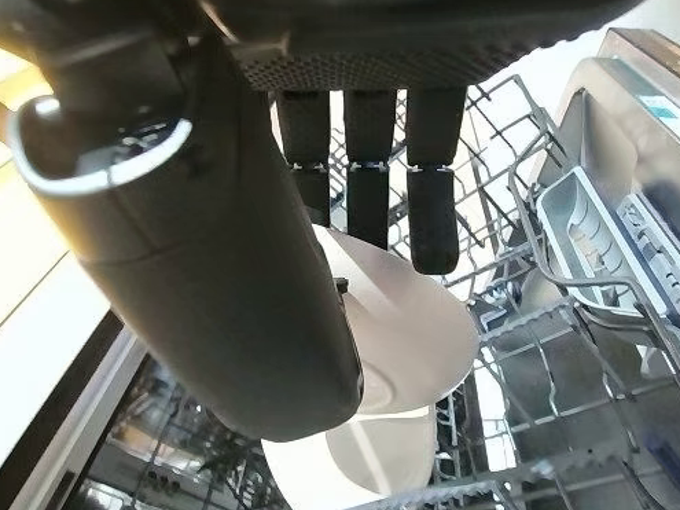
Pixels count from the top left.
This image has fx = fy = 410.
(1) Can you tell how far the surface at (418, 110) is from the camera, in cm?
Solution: 12.8
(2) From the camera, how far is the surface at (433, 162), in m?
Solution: 0.139
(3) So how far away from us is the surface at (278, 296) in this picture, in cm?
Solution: 6.2
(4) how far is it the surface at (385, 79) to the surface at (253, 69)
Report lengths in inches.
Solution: 0.9
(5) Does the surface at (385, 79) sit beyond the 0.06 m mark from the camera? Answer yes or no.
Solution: Yes
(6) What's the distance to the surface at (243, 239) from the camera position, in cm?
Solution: 5.4
